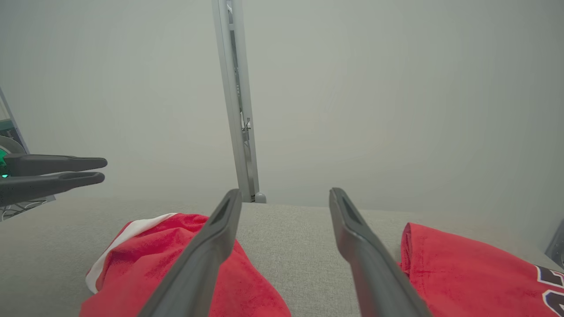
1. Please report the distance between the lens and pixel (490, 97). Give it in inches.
20.5 in
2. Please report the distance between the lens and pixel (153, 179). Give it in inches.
31.4 in
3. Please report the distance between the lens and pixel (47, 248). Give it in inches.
12.7 in
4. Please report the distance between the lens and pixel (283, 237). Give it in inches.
12.8 in
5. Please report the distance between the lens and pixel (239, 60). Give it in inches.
23.6 in
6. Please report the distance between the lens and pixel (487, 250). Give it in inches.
9.2 in
